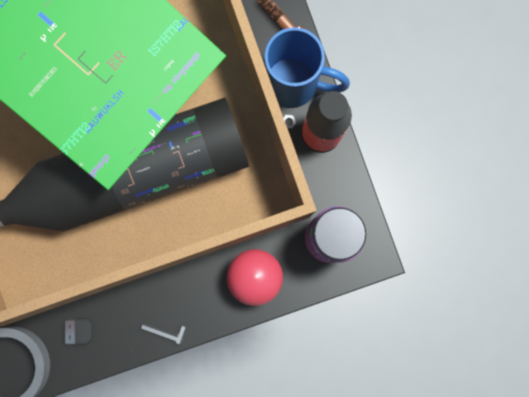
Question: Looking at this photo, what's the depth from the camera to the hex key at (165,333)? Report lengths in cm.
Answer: 85.3 centimeters

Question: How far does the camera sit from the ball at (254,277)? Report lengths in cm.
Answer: 80.0 centimeters

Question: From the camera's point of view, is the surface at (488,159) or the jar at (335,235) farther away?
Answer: the surface at (488,159)

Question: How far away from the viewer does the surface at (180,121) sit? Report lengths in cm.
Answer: 80.1 centimeters

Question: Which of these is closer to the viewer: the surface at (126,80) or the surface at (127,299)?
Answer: the surface at (126,80)

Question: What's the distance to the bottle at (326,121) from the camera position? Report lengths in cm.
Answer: 74.6 centimeters

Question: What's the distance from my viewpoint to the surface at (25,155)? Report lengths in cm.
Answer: 87.8 centimeters

